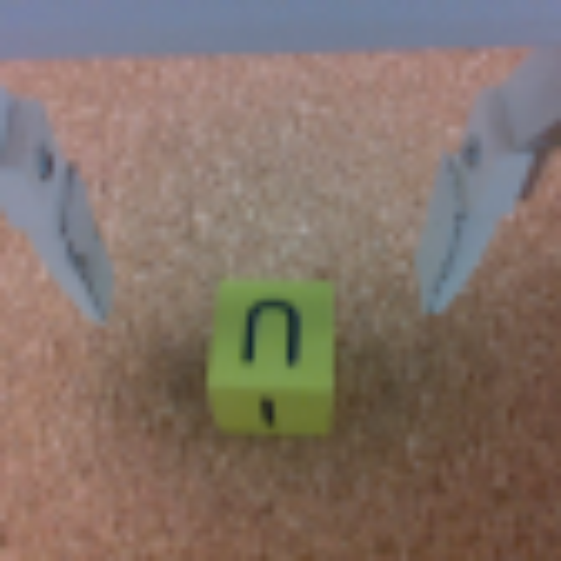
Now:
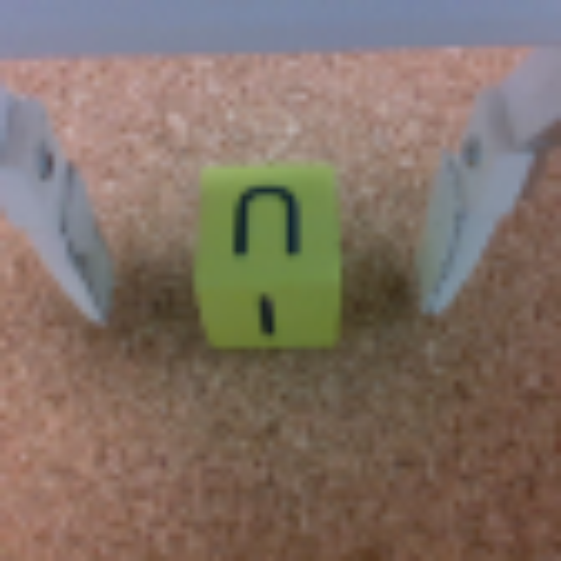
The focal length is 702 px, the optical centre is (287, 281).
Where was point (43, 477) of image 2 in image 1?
[68, 539]
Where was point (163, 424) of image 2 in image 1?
[173, 498]
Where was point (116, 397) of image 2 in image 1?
[135, 471]
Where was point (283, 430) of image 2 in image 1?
[278, 511]
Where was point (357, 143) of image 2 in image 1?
[360, 247]
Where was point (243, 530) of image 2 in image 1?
out of view
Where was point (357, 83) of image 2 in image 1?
[363, 190]
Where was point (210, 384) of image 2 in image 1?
[216, 464]
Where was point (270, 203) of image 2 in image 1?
[275, 317]
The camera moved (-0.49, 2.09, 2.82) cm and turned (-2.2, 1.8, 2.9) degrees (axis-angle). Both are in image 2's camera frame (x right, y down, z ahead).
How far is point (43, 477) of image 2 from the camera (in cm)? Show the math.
Same point in image 1: (68, 539)
Lens distortion: small
Corrected for the turn = (68, 539) rotated by (2.2, -1.8, -2.9) degrees = (59, 522)
Disparity in y = 522 - 477 = 45 px
Pixels from centre = 522 - 281 = 241 px
Depth = (focal length * move down - pixels from centre * move ahead) / disparity = (702 * 2.09 - 241 * 2.82) / 45 = (1467.18 - 679.62) / 45 = 787.56 / 45 = 17.5 cm
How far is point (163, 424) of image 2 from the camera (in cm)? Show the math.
Same point in image 1: (173, 498)
Lens distortion: small
Corrected for the turn = (173, 498) rotated by (2.2, -1.8, -2.9) degrees = (162, 476)
Disparity in y = 476 - 424 = 52 px
Pixels from centre = 476 - 281 = 195 px
Depth = (focal length * move down - pixels from centre * move ahead) / disparity = (702 * 2.09 - 195 * 2.82) / 52 = (1467.18 - 549.9) / 52 = 917.28 / 52 = 17.6 cm
